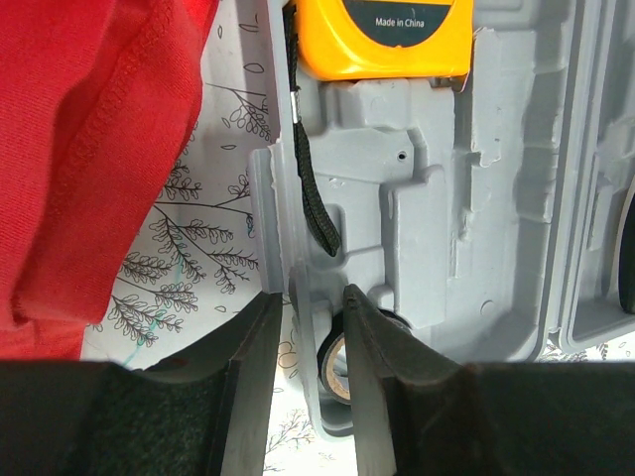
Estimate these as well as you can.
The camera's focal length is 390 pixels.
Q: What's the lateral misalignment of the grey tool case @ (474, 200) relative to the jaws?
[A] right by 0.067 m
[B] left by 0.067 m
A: A
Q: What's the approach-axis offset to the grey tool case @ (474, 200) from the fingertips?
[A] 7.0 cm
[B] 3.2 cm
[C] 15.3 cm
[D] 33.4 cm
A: B
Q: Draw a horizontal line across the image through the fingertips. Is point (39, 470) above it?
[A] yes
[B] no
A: B
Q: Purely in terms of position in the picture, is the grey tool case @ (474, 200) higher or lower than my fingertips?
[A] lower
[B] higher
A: B
